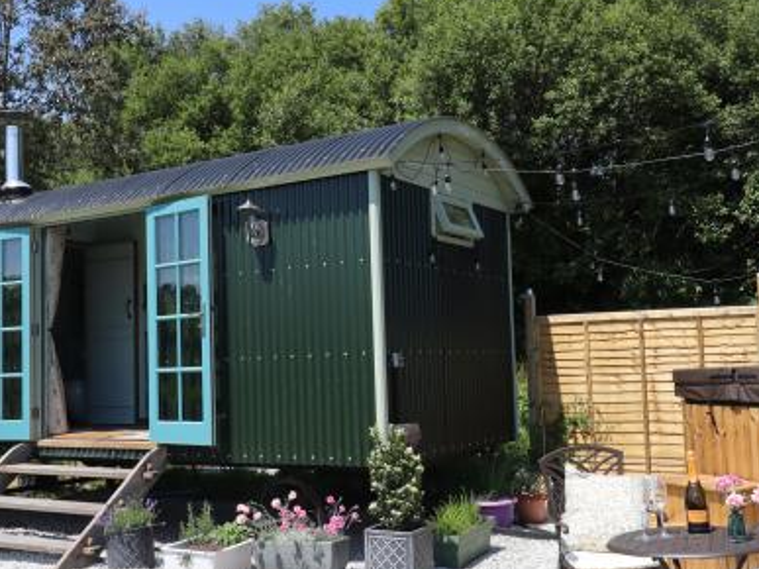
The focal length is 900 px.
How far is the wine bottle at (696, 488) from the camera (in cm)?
407.4
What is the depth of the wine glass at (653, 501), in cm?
472.3
